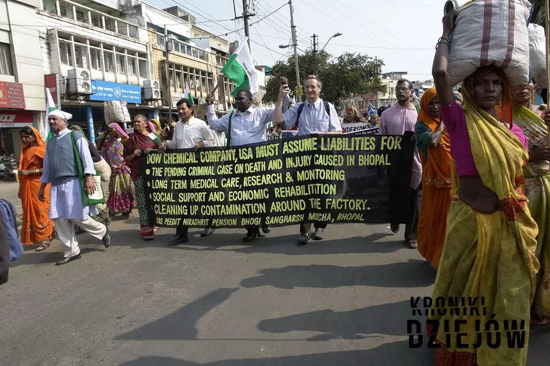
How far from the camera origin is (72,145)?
4566 mm

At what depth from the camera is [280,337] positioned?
266cm

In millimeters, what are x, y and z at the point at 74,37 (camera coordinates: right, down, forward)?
(-11649, -8460, 21844)

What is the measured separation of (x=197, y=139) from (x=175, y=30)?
1231 inches

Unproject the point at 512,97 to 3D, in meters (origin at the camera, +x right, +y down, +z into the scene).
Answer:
(1.60, -0.57, 2.54)

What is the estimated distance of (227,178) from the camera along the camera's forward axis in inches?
192

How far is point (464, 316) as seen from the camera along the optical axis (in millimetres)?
2018

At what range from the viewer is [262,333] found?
2721mm

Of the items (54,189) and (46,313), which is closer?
(46,313)

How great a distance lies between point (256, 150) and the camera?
4.74m

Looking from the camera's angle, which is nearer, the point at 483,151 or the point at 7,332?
the point at 483,151

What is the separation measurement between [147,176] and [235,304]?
2674 mm

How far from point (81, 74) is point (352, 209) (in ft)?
70.8

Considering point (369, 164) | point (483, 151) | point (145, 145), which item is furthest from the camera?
point (145, 145)

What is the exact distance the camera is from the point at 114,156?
22.5 feet

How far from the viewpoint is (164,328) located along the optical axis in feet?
9.45

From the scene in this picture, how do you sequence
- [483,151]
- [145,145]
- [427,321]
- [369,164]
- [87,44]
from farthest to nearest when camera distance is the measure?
[87,44]
[145,145]
[369,164]
[427,321]
[483,151]

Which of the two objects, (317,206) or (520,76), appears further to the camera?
(317,206)

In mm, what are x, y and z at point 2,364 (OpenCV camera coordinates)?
(-1848, 1230, 2553)

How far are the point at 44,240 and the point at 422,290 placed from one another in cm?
496

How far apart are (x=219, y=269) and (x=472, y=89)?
2962 mm

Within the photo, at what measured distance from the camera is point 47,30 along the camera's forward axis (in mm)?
20188

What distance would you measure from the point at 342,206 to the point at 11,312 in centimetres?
350
